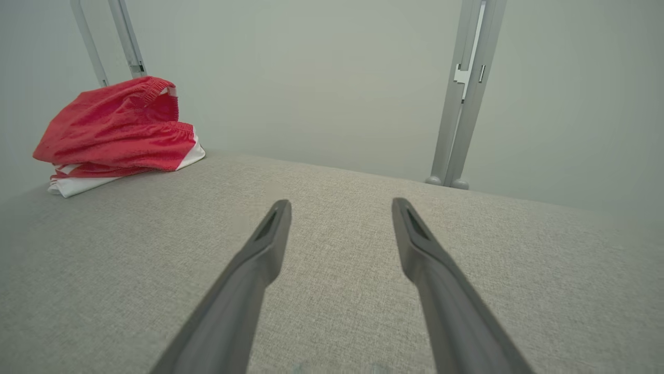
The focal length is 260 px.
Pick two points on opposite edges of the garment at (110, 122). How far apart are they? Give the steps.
Actual size: about 14.1 cm
Endpoints: (101, 88), (125, 176)
Size in the image = sqrt((125 - 101)^2 + (176 - 88)^2) = 91 px
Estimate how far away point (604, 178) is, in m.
0.517
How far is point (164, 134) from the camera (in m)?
0.409
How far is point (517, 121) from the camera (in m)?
0.535
